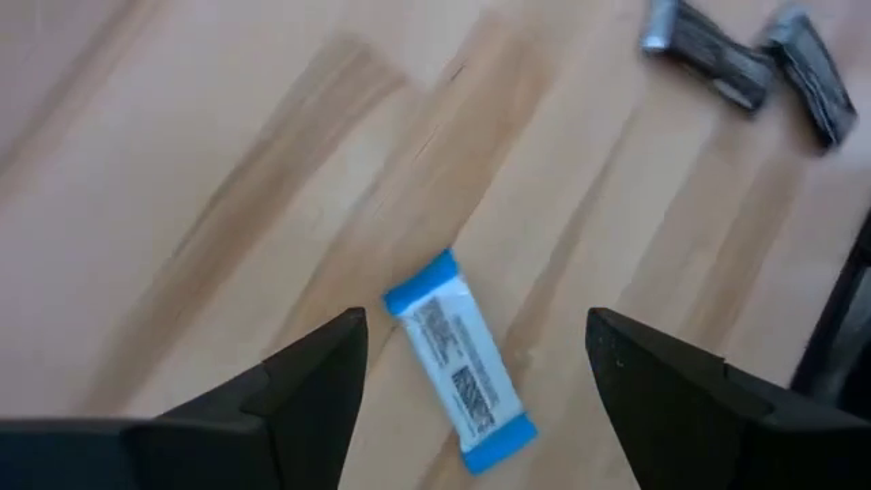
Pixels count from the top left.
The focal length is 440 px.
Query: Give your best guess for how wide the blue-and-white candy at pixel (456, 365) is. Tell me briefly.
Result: About 3.1 centimeters.
